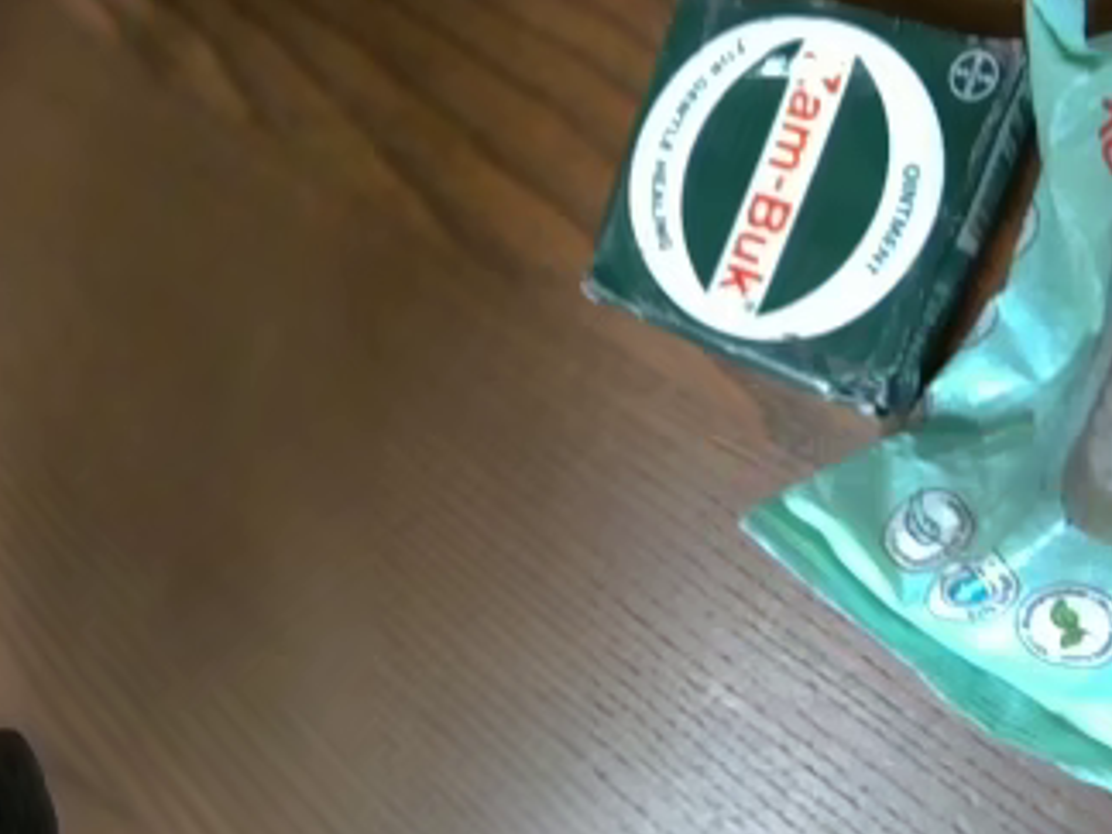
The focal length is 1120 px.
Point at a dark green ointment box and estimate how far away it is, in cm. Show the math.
Position in the image: (835, 118)
Endpoints: (750, 363), (870, 16)
Size in the image = sqrt((870 - 750)**2 + (363 - 16)**2) = 367 px
Physical size ~ 6.1 cm
Distance = focal length * physical size / size in the image = 1120 * 6.1 / 367 = 18.6 cm
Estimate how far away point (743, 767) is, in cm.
21.8
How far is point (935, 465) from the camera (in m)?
0.180
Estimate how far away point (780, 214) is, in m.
0.192
